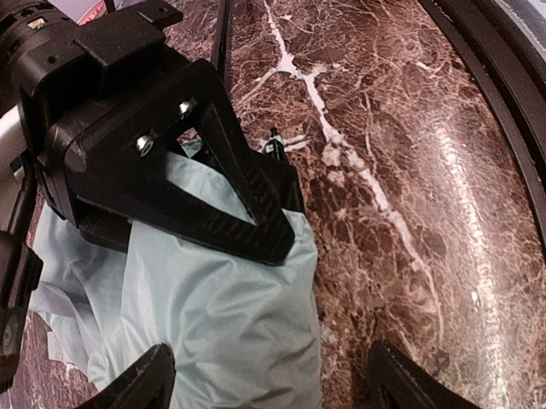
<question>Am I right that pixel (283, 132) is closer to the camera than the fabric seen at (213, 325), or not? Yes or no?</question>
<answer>no</answer>
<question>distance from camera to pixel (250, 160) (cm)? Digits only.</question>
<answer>10.6</answer>
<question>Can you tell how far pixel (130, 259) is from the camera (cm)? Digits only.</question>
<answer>10.2</answer>
